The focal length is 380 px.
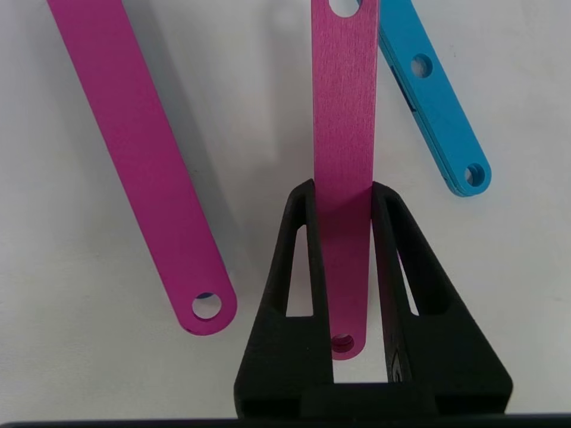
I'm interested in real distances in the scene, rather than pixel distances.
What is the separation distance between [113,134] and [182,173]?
0.88 inches

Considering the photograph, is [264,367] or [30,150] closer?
[264,367]

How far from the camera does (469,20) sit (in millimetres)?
162

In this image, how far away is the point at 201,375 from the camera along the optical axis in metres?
0.14

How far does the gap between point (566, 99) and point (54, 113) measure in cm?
21.5

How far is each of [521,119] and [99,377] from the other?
198 millimetres

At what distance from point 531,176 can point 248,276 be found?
0.14m

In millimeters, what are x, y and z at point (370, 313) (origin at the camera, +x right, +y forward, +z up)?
(34, 148, -39)

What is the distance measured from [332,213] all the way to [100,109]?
7.6 centimetres

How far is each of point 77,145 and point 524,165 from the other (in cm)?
18.1

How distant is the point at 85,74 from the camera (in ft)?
0.38

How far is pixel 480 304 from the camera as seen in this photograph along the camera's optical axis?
0.530 ft

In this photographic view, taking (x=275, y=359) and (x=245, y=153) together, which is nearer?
(x=275, y=359)

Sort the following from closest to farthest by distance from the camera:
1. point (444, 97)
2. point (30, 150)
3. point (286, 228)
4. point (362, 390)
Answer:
point (362, 390)
point (286, 228)
point (30, 150)
point (444, 97)

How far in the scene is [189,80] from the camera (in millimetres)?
137

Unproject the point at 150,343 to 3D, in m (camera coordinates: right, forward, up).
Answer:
(-0.045, 0.133, -0.044)

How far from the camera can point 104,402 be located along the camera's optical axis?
0.13 metres

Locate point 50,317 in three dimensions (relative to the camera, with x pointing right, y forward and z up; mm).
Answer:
(-74, 127, -33)

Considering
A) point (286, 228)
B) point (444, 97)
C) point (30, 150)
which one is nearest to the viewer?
point (286, 228)

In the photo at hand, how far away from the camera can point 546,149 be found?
0.17 metres

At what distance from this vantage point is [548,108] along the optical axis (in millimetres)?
170

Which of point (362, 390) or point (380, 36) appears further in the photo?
point (380, 36)

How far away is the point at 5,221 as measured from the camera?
4.92 inches
